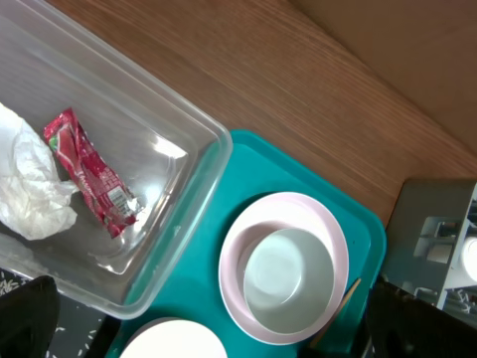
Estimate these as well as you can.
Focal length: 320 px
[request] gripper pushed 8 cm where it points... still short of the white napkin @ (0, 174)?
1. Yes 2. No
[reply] 1
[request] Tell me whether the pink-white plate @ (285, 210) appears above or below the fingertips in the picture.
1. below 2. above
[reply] 2
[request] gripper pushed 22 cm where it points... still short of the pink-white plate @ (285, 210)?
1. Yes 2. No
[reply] 1
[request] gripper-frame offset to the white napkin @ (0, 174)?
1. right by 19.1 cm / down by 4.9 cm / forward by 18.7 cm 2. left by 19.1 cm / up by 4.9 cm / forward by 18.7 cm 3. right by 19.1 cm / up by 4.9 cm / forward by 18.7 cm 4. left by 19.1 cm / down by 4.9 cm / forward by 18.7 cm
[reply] 4
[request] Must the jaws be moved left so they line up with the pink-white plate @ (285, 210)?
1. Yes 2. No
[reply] 2
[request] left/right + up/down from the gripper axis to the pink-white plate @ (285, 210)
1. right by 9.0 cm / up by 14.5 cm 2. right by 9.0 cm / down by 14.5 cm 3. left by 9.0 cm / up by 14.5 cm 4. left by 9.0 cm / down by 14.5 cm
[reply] 2
